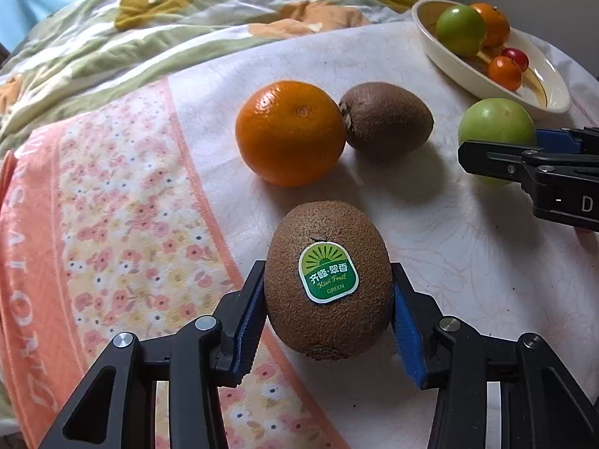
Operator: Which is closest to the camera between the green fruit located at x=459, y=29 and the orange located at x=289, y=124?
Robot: It's the orange.
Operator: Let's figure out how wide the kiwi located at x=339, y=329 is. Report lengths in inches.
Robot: Around 1.8 in, I'd say.
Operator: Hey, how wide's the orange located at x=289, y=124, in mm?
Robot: 53 mm or so.
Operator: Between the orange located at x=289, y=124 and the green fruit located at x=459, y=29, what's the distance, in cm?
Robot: ~21.1 cm
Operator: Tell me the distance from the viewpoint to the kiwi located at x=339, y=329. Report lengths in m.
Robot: The camera is 0.085 m from the kiwi located at x=339, y=329.
